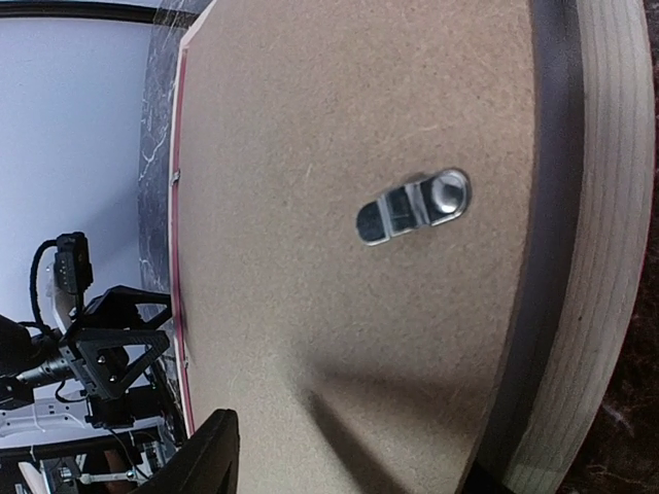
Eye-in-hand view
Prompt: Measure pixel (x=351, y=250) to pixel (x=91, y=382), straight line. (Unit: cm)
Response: About 29.0 cm

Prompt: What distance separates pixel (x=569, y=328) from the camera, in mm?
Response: About 65 mm

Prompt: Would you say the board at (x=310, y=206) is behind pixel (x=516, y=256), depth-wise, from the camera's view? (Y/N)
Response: Y

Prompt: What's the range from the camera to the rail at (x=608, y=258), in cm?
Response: About 5.8 cm

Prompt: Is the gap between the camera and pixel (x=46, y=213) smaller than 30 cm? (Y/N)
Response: N

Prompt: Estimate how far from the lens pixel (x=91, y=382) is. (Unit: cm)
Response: About 25.8 cm

